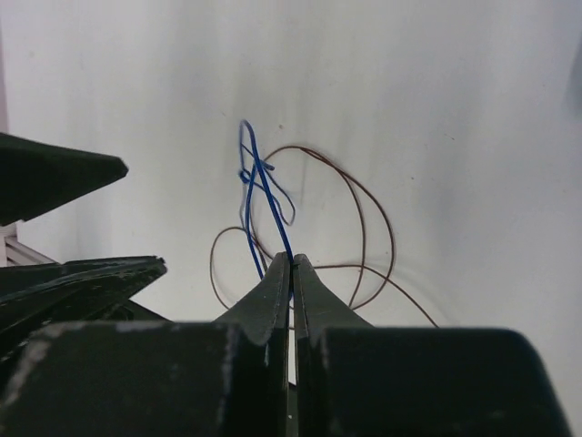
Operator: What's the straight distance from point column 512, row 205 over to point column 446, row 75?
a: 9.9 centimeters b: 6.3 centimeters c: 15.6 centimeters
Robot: a
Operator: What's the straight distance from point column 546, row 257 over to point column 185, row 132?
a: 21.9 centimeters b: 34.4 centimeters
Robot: b
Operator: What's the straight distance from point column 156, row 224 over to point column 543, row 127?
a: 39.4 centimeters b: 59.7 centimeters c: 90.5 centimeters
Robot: a
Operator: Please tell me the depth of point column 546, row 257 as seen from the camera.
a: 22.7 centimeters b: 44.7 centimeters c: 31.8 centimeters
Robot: a
